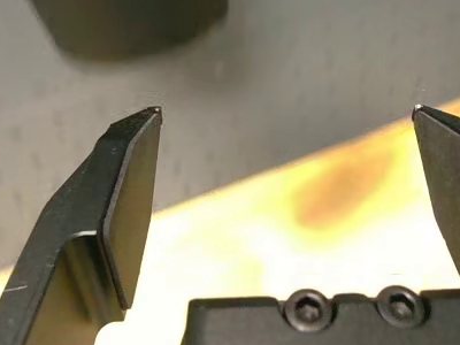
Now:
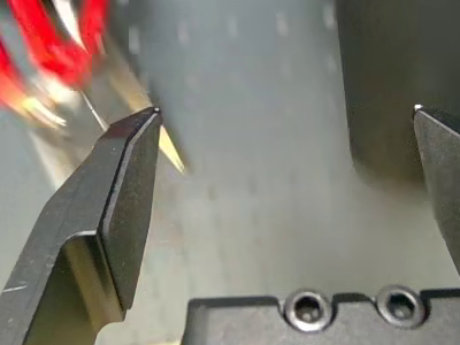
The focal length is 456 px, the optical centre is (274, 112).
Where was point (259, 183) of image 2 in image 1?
[48, 100]
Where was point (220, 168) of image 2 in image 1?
out of view
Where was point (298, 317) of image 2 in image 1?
on the gripper
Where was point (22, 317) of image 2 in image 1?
on the gripper
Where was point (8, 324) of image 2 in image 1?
on the gripper
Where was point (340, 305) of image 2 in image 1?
on the gripper
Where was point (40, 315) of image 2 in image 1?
on the gripper
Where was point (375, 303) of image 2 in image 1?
on the gripper
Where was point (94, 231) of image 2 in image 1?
on the gripper
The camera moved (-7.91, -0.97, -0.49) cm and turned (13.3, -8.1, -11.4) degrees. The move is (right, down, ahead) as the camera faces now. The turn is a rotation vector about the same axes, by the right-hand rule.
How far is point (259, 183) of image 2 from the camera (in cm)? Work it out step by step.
Match in image 1: (48, 100)
Lens distortion: small
With the camera's turn undone = (48, 100) rotated by (-13.3, 8.1, 11.4) degrees = (118, 168)
Disparity in x = 118 - 259 = -141 px
Pixels from centre = 118 - 274 = -156 px
Depth = (focal length * move right - pixels from centre * move ahead) / disparity = (456 * (-7.91) - (-156) * (-0.49)) / (-141) = (-3606.96 - 76.44) / (-141) = -3683.4 / (-141) = 26.1 cm
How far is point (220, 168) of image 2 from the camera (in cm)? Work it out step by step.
Match in image 1: out of view, so can't triangulate
Depth: about 25.0 cm
